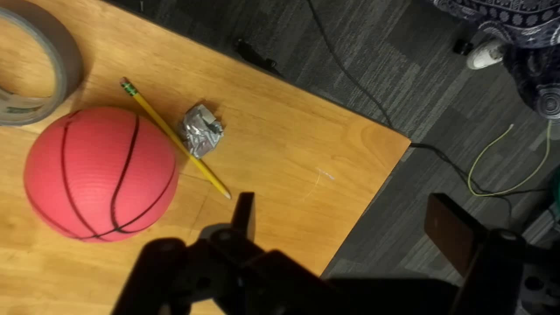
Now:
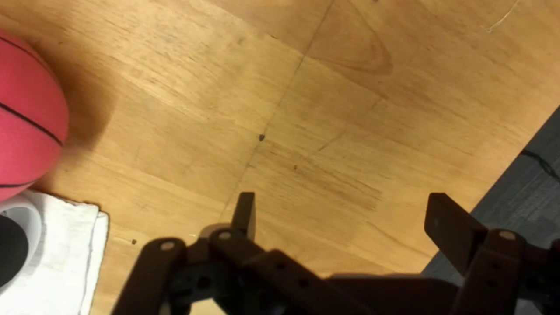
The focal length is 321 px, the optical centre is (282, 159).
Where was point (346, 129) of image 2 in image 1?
hidden
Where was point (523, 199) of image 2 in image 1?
[426, 181]
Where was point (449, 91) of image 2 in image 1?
[286, 229]
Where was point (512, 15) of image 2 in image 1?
[314, 190]
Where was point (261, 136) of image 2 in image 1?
hidden
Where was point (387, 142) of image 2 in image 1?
hidden
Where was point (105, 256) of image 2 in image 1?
out of view
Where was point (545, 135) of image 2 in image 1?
[438, 131]
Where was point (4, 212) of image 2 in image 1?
out of view
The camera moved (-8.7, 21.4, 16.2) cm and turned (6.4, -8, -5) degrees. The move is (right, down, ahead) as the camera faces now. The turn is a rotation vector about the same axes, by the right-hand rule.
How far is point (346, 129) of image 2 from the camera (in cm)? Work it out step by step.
Match in image 1: hidden, so can't triangulate
Depth: about 28.7 cm
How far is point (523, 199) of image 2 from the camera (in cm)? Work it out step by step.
Match in image 1: (426, 181)
Lens distortion: small
Without the rotation = (426, 181) rotated by (-6.4, 8, 5) degrees = (482, 236)
Disparity in x = 482 - 523 = -41 px
Pixels from centre = 482 - 282 = 200 px
Depth = (focal length * move right - pixels from centre * move ahead) / disparity = (321 * (-8.7) - 200 * 16.2) / (-41) = (-2792.7 - 3240) / (-41) = -6032.7 / (-41) = 147.1 cm
